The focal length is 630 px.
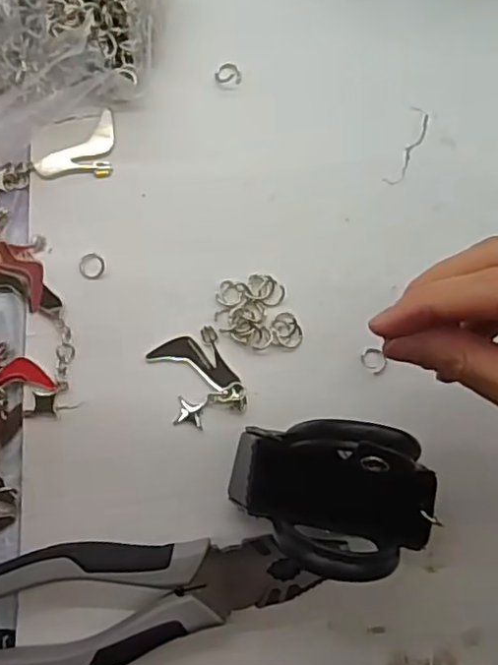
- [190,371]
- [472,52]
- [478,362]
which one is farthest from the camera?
[472,52]

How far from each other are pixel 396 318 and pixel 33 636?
214 millimetres

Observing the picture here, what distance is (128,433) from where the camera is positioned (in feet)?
0.964

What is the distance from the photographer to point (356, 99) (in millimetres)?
326

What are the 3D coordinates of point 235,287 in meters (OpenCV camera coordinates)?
(-0.007, -0.021, 0.305)

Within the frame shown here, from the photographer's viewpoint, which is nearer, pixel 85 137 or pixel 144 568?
pixel 144 568

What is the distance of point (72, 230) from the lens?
0.307 m

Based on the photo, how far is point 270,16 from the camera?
0.331 meters

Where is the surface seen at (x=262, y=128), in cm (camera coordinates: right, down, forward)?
(0.5, -10.1, 32.1)

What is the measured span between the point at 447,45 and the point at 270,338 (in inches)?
6.98

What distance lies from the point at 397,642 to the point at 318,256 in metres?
0.183

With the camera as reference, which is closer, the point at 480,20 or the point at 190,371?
the point at 190,371

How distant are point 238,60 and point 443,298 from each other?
18.2 centimetres

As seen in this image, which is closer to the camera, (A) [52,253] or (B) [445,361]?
(B) [445,361]

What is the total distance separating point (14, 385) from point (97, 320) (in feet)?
0.165

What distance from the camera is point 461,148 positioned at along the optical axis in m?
0.324

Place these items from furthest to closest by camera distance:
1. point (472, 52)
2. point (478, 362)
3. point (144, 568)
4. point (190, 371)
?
point (472, 52), point (190, 371), point (144, 568), point (478, 362)

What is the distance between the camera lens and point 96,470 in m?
0.290

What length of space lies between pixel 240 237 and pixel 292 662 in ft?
0.655

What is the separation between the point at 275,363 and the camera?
30.4 centimetres

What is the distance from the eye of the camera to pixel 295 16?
1.091 feet

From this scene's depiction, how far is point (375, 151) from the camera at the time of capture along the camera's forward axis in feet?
1.059

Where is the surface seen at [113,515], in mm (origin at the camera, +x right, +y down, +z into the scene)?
(-63, 86, 286)
